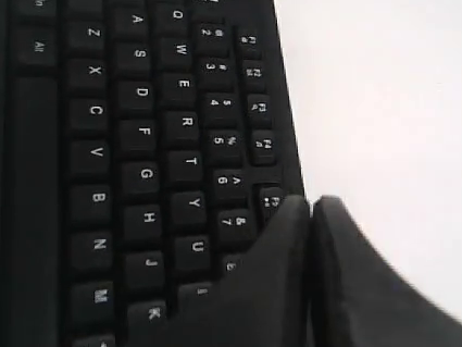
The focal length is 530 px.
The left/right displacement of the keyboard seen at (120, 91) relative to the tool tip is 7.8 centimeters left.
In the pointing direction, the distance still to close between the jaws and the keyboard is 11.7 centimeters.
